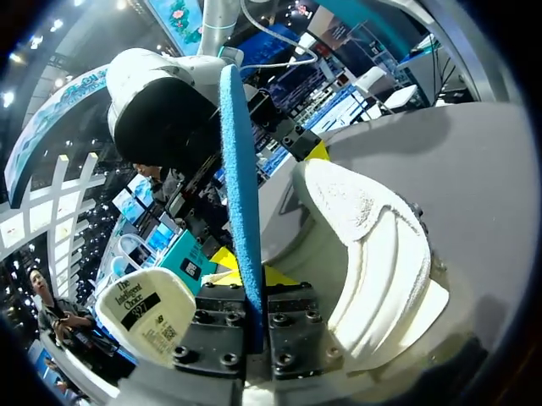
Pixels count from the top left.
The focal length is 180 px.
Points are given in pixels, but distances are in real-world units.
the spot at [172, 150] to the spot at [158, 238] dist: 6602 mm
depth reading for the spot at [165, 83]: 76 mm
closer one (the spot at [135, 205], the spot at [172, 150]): the spot at [172, 150]
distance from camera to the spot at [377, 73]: 1112 mm
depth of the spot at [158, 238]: 5445 mm
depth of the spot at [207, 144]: 136 mm
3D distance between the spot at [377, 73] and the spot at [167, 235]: 6847 mm
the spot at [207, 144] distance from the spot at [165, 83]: 65 mm
